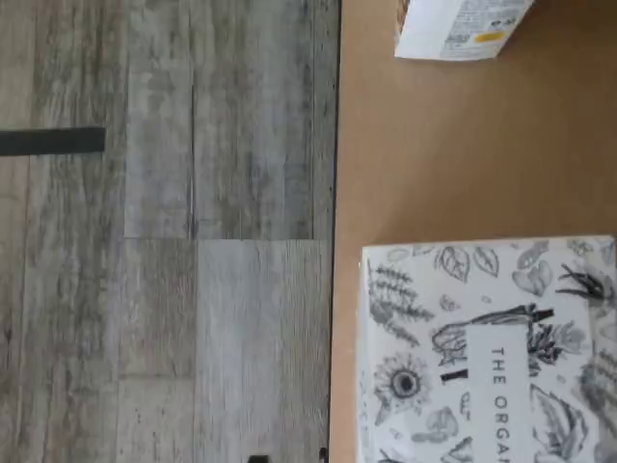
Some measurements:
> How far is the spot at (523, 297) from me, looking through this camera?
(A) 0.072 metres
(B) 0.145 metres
(B)
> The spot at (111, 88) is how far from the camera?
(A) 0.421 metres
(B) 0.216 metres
(A)
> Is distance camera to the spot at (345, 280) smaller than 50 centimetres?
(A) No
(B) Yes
(B)
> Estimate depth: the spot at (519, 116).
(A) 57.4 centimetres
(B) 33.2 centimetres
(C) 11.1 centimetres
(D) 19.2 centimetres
(B)
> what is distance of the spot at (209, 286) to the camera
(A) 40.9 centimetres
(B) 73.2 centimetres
(A)
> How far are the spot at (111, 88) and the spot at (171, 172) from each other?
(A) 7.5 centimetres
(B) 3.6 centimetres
(A)
